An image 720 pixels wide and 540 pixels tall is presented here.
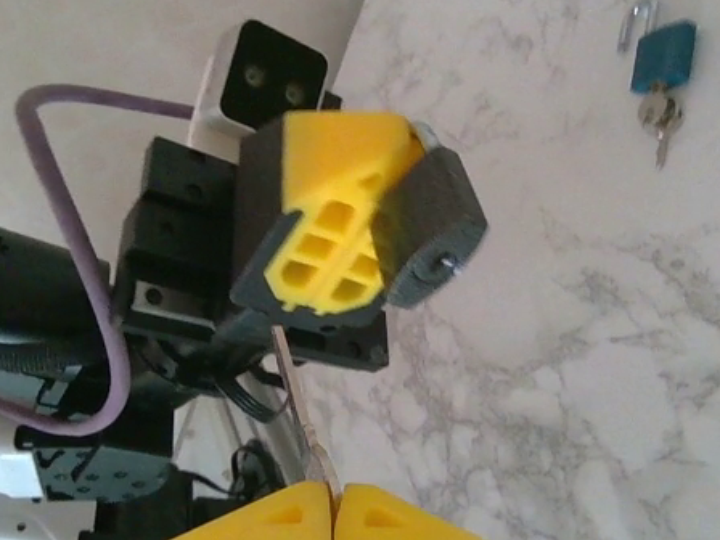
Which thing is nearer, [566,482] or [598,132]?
[566,482]

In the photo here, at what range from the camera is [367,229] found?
18.3cm

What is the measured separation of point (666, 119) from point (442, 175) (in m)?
0.166

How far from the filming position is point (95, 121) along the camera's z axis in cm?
61.9

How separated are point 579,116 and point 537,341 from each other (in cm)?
11.4

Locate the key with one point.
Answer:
(293, 399)

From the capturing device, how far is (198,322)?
0.689 ft

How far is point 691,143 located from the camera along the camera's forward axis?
0.262 meters

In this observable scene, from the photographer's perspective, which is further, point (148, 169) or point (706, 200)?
point (706, 200)

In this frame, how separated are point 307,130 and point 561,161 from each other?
0.609 ft

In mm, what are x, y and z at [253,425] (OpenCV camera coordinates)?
(-102, 148, 598)

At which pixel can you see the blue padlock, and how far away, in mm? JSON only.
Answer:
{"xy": [662, 55], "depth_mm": 272}

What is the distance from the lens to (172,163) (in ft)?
0.714

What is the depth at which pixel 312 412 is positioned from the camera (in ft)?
1.616

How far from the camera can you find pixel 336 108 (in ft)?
0.901

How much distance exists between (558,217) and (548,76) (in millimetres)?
86

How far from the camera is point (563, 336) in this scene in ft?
0.969

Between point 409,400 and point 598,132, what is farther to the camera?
point 409,400

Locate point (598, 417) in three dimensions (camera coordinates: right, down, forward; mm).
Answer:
(99, 61, 268)
